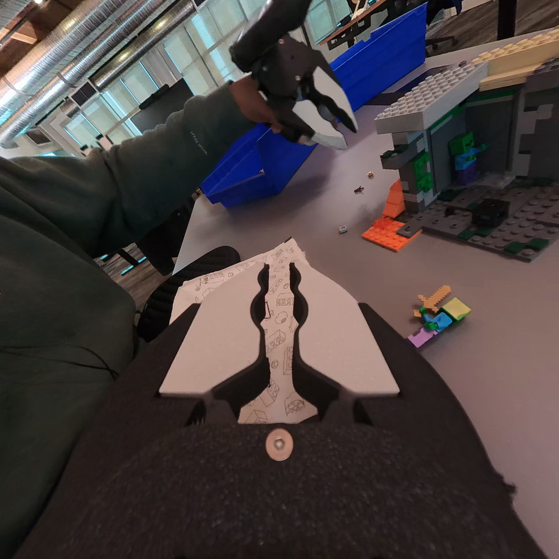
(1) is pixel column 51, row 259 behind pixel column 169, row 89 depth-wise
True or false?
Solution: false
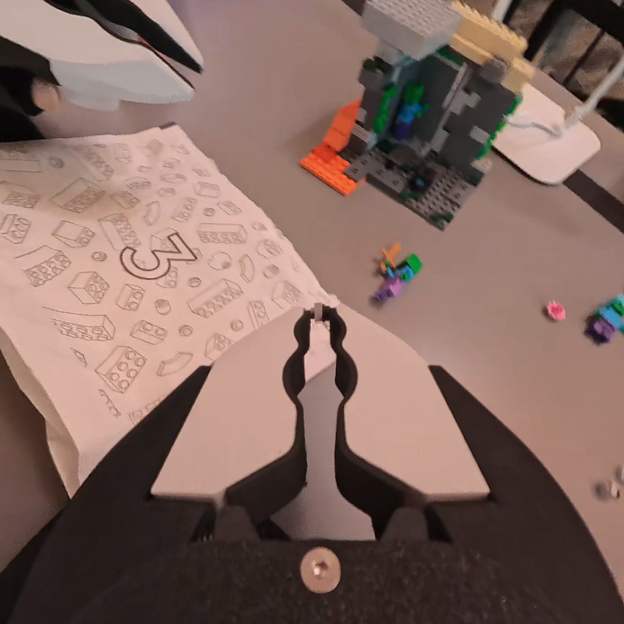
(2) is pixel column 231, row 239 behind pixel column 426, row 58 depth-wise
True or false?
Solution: false
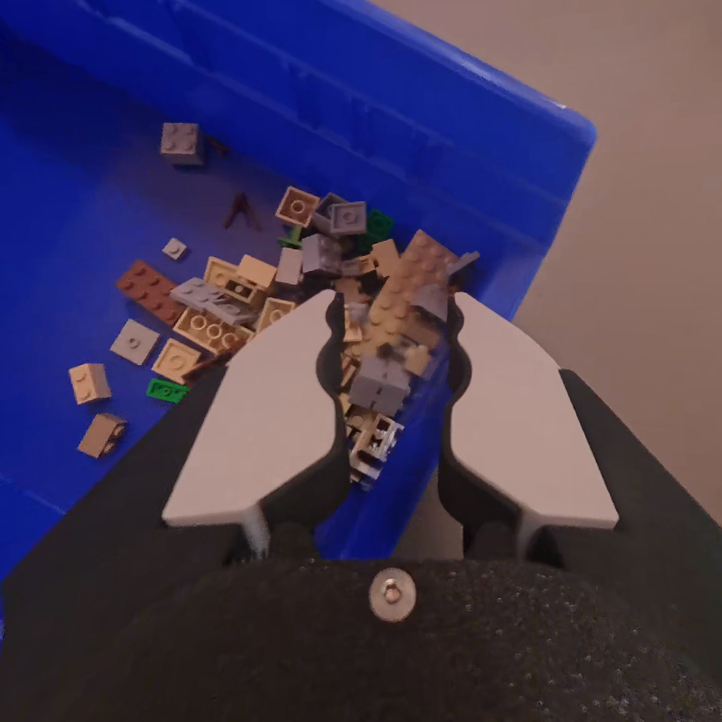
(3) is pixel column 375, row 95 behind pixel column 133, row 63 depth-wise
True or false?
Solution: false
